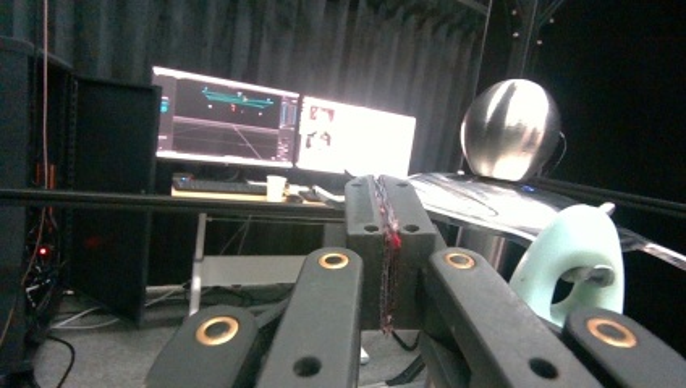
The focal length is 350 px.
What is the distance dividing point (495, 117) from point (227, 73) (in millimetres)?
1914

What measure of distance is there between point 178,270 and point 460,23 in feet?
7.723

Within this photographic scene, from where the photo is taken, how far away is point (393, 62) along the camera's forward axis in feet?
7.212

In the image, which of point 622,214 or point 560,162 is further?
point 560,162

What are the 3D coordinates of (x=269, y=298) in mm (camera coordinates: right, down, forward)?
(-433, 609, 2061)

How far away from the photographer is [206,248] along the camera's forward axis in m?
1.868

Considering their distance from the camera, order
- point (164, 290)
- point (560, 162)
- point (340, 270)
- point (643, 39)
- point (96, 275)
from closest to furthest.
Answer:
point (340, 270), point (643, 39), point (560, 162), point (96, 275), point (164, 290)

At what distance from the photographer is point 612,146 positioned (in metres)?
1.143

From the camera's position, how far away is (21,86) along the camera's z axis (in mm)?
1040

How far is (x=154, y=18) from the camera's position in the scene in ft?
5.351

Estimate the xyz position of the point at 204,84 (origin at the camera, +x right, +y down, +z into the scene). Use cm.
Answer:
(-55.4, -44.0, 140.1)

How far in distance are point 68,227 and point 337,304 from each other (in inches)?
79.17

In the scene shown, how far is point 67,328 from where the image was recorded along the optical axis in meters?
1.559

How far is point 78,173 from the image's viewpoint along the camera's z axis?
1.547 meters

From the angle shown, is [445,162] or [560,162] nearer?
[560,162]

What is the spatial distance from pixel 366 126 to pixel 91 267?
4.783 ft

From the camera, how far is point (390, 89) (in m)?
2.223

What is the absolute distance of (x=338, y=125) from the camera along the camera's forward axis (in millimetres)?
1695

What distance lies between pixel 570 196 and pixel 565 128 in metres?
0.270

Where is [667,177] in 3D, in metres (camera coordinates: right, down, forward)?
(0.939, -0.051, 1.010)

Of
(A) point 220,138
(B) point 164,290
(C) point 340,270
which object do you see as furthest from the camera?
(B) point 164,290

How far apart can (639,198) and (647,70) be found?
0.389 meters
